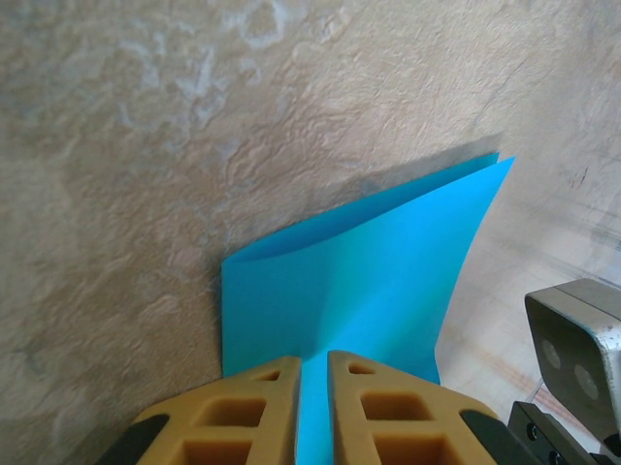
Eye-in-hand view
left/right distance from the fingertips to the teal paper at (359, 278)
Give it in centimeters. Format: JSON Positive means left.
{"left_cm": -1.2}
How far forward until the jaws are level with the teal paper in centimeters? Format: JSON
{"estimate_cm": 0.8}
